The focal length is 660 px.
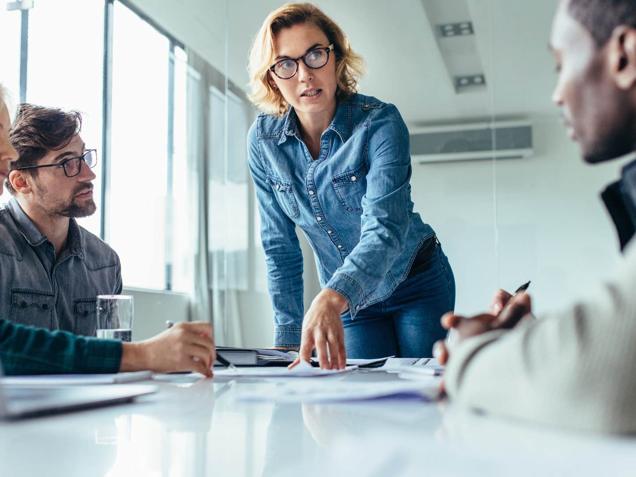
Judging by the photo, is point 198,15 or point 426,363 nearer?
point 426,363

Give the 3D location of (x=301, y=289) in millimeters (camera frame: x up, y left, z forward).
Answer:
(-138, 43, 1776)

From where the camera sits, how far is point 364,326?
1.78 m

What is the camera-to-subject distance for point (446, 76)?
4.14 m

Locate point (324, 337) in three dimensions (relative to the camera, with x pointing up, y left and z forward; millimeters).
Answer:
(-162, -11, 1075)

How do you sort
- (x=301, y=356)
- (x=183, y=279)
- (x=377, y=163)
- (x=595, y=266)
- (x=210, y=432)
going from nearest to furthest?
(x=210, y=432) → (x=301, y=356) → (x=377, y=163) → (x=595, y=266) → (x=183, y=279)

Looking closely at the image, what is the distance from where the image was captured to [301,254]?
1.90 meters

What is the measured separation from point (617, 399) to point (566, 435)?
43mm

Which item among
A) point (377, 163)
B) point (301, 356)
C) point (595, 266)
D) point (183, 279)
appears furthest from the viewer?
point (183, 279)

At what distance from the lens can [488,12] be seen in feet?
13.0

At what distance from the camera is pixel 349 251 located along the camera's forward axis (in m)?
1.83

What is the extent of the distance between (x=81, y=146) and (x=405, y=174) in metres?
1.16

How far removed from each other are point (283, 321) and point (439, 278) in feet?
1.49

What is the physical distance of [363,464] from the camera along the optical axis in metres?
0.37

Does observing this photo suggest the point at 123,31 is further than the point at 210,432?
Yes

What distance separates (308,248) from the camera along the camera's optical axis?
543 cm

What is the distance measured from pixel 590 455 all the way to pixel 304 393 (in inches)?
15.9

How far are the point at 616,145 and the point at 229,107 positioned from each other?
174 inches

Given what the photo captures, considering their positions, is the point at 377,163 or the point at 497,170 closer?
the point at 377,163

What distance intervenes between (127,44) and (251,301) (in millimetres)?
2112

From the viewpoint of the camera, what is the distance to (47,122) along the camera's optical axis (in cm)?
210

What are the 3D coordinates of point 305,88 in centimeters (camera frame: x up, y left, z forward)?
(38, 3, 169)

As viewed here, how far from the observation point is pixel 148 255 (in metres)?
4.45
